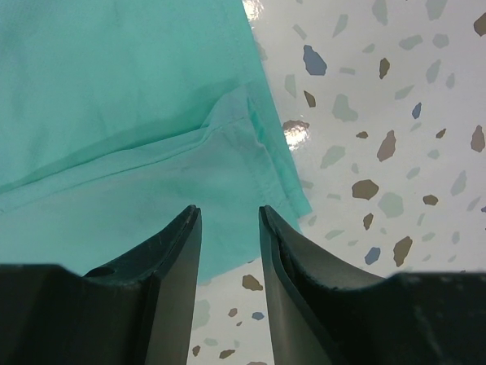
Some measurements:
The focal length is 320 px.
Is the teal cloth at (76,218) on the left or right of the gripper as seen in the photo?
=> Left.
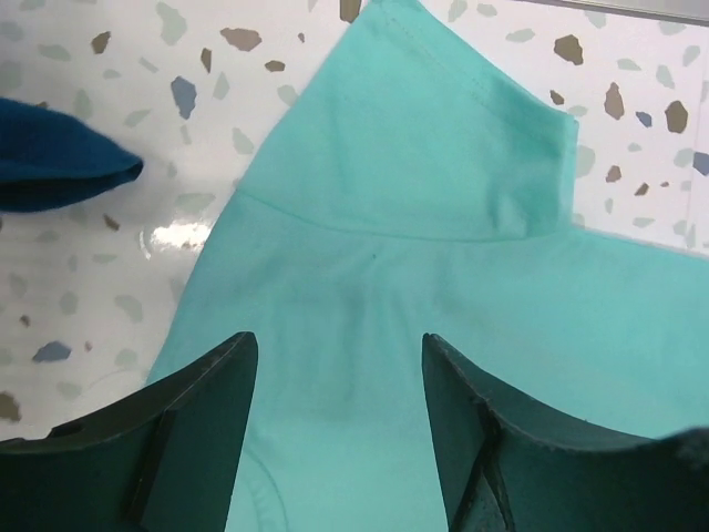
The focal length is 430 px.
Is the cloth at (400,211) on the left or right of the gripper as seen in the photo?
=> Right.
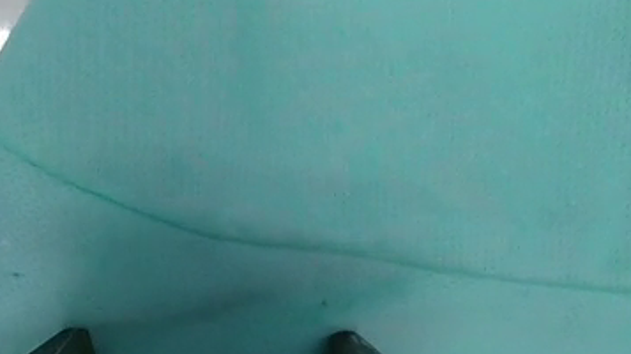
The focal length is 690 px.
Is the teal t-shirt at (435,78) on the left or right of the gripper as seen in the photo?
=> Right.
